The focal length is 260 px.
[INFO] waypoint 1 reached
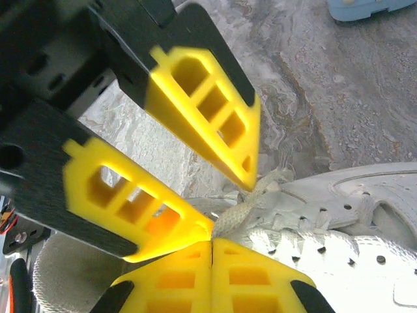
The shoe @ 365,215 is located 87 millimeters from the end effector's fingertips.
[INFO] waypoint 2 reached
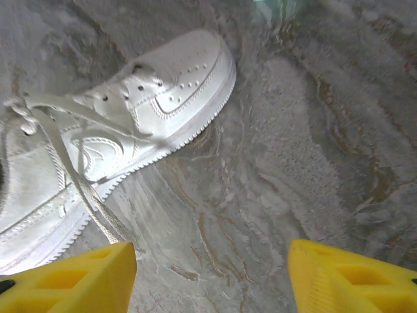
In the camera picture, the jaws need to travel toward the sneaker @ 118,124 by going up.
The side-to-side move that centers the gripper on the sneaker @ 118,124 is 65 millimeters left.
